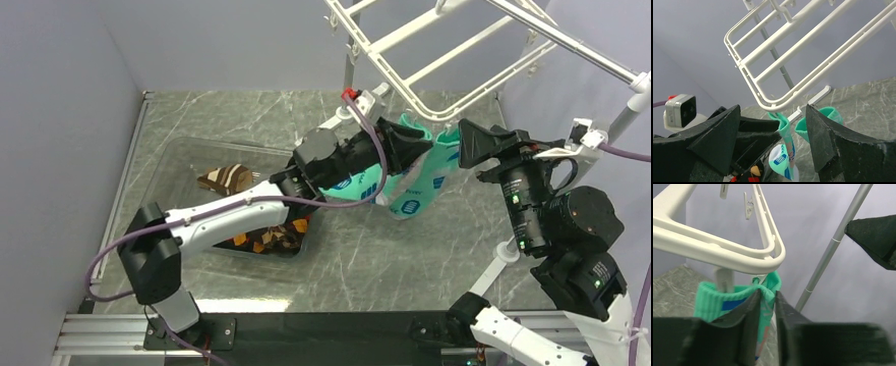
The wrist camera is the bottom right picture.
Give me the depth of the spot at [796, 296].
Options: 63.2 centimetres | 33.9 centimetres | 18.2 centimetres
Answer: 63.2 centimetres
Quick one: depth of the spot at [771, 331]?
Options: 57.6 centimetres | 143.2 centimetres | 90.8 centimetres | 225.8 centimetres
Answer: 57.6 centimetres
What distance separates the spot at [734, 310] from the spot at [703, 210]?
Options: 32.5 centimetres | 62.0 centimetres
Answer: 62.0 centimetres
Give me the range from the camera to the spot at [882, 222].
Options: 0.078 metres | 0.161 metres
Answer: 0.161 metres
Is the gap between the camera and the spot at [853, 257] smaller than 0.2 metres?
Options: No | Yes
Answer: No
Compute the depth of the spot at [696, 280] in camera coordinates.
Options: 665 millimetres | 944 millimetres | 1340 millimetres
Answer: 665 millimetres
